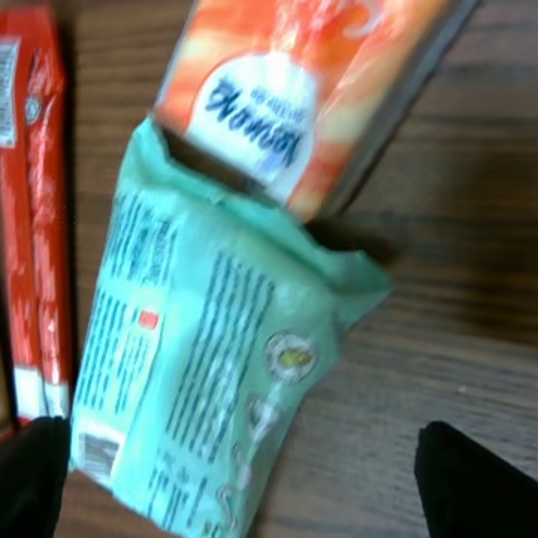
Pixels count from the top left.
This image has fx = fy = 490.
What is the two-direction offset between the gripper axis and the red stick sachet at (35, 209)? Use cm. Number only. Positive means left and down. (+7.0, -2.2)
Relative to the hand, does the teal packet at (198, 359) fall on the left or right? left
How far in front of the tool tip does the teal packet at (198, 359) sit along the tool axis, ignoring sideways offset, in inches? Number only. 1.3
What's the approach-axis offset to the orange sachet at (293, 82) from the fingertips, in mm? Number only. 33
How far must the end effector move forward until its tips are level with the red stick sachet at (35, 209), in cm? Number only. 8.1
